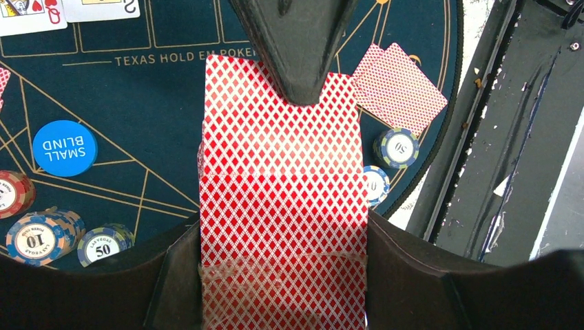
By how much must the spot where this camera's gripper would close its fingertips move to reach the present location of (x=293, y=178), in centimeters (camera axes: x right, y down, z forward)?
(0.2, -1.5, -4.2)

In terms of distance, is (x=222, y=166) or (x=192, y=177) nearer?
(x=222, y=166)

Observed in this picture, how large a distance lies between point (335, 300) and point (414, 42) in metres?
0.296

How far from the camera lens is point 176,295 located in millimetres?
82

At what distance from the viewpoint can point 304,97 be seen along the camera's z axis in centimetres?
11.0

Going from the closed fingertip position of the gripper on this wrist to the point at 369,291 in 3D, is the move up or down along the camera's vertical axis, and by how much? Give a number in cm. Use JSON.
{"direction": "down", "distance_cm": 2.8}

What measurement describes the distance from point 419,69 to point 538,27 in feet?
0.537

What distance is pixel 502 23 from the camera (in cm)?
34.0

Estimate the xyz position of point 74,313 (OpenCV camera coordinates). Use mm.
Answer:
(-36, 24, 48)

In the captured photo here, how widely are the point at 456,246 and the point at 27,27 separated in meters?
0.473

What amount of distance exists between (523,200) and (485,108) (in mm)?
116

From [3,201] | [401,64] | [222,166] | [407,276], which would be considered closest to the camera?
[407,276]

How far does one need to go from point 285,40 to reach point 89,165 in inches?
9.59

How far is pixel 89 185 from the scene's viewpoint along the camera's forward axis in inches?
10.50

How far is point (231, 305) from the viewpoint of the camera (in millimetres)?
105

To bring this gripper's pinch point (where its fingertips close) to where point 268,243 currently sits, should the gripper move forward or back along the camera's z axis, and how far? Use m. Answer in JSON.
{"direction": "back", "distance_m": 0.044}

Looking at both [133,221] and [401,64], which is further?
[401,64]

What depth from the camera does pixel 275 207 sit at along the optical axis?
0.106 meters

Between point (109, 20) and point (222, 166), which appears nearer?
point (222, 166)

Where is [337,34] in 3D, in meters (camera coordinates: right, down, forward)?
(0.016, -0.048, 0.106)

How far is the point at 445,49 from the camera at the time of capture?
31.9 centimetres

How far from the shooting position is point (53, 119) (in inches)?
10.29

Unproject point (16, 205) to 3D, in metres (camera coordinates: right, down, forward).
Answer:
(-0.232, 0.032, 0.246)

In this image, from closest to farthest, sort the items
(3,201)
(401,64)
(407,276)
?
(407,276), (3,201), (401,64)

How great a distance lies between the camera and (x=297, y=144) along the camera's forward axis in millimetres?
108

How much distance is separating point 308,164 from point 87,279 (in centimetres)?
7.5

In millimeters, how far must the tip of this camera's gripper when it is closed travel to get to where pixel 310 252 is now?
44
